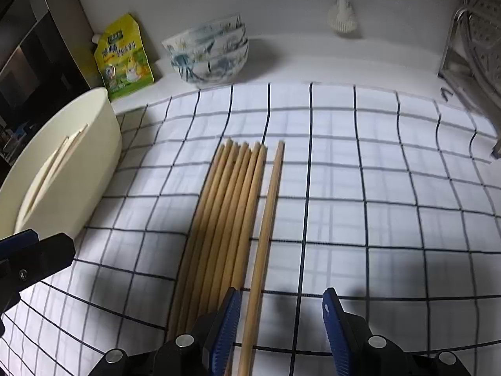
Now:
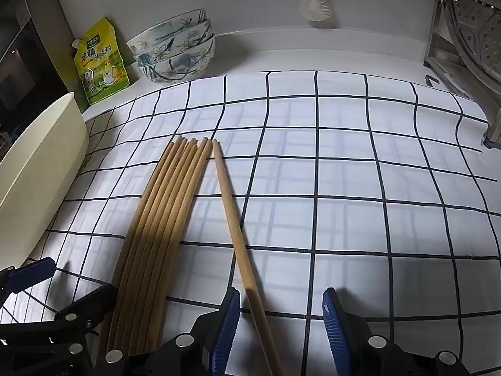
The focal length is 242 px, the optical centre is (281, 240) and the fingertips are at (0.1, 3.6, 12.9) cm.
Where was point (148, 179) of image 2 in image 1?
[203, 178]
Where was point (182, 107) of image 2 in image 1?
[226, 110]
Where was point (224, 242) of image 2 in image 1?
[291, 238]
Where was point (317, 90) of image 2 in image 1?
[355, 104]
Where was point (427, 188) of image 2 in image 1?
[448, 196]
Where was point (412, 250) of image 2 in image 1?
[439, 246]
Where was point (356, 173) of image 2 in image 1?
[393, 182]
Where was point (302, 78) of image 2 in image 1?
[342, 92]
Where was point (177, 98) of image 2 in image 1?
[219, 100]
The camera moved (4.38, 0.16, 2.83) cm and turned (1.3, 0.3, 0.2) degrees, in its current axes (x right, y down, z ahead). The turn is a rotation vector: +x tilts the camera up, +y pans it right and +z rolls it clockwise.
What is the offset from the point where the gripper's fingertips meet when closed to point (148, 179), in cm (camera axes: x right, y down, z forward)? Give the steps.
Same point in image 1: (203, 178)
Lens distortion: too large to triangulate
Depth by eye: about 18.8 cm
Right of the camera: about -11.9 cm
Down from the camera: about -5.5 cm
Offset = (right, down, depth) - fingertips = (-11.9, -5.5, 18.8) - (0.1, 3.6, 12.9) = (-12.0, -9.1, 5.9) cm
Between the fingers? no
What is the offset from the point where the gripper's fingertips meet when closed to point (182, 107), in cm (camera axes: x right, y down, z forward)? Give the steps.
Same point in image 1: (226, 110)
Lens distortion: too large to triangulate
Depth by eye: about 22.6 cm
Right of the camera: about -11.1 cm
Down from the camera: about -14.9 cm
Offset = (right, down, depth) - fingertips = (-11.1, -14.9, 22.6) - (0.1, 3.6, 12.9) = (-11.2, -18.5, 9.7) cm
Between the fingers? no
